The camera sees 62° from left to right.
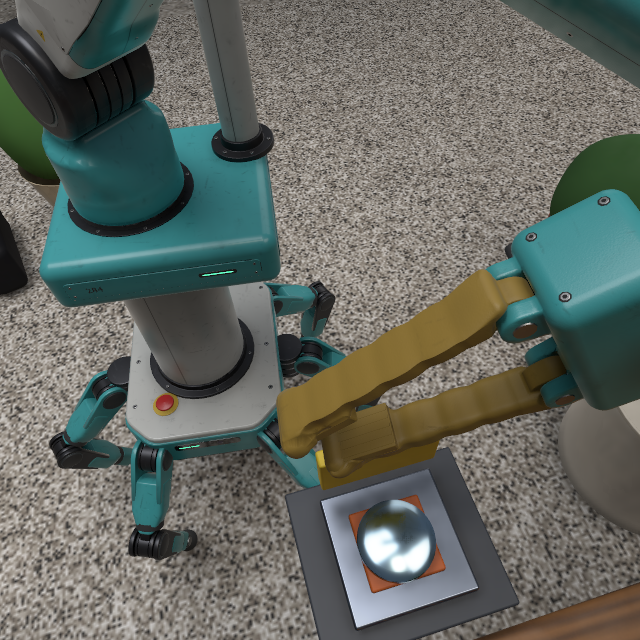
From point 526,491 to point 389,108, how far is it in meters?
1.665

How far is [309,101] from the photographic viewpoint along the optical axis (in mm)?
2323

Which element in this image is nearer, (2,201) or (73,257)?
(73,257)

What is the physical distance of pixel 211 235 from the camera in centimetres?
64.7

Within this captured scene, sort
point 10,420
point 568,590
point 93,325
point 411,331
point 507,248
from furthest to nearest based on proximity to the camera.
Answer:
point 93,325 > point 10,420 > point 568,590 > point 507,248 > point 411,331

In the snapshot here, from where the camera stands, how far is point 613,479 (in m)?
1.117

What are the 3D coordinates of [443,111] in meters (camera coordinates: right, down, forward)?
(0.523, -0.883, 2.231)

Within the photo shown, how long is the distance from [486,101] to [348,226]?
961 millimetres

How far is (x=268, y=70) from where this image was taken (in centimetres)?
249.6

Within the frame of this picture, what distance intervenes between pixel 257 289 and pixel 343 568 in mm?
825

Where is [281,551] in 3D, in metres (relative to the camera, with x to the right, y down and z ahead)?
(-0.089, 0.535, 1.216)

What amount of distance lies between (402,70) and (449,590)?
2493 mm

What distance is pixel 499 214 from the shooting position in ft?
6.051

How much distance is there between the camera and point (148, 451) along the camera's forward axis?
96.2 cm

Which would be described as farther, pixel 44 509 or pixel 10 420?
pixel 10 420

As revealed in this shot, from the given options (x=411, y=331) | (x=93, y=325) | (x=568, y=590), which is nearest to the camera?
(x=411, y=331)

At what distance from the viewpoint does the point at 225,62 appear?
637 mm

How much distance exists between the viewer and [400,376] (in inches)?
8.51

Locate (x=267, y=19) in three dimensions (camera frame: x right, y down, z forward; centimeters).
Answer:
(-28.0, -160.4, 281.0)

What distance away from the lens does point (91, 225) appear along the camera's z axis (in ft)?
2.184

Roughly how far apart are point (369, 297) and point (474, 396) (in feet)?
4.546

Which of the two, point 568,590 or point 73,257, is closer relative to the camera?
point 73,257

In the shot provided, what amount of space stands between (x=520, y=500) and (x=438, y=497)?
0.992m
